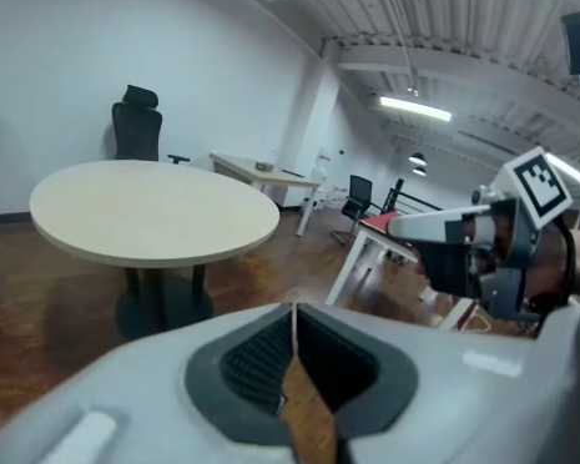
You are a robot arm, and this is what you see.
point column 247, row 170 z distance from camera - 5 ft.
point column 348, row 104 z distance from camera - 10 ft.
point column 265, row 258 z distance from camera - 5 ft.
point column 187, row 196 z distance from camera - 2 ft.
point column 452, row 169 z distance from camera - 14 ft.
point column 159, row 207 to point column 247, row 170 dist - 4 ft.
distance between point column 452, row 169 and point column 265, row 258 - 19 ft.
